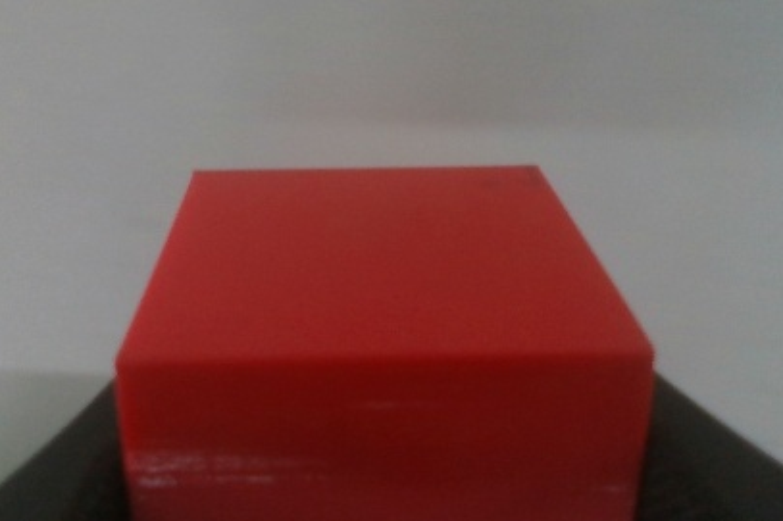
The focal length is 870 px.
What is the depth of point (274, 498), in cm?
9.0
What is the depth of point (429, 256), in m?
0.11
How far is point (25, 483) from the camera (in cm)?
8.4
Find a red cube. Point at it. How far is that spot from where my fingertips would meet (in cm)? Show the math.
Where the fingertips would meet: at (385, 414), depth ≈ 11.9 cm
Red cube: at (383, 360), depth ≈ 8.7 cm
Ahead = object depth − fingertip depth = 8.7 − 11.9 = -3.2 cm
Right of the fingertips ≈ -0.1 cm
Down from the fingertips ≈ -1.4 cm
Straight-line distance = √(ahead² + right² + down²) = √((-3.2)² + (-0.1)² + (-1.4)²) = 3.5 cm
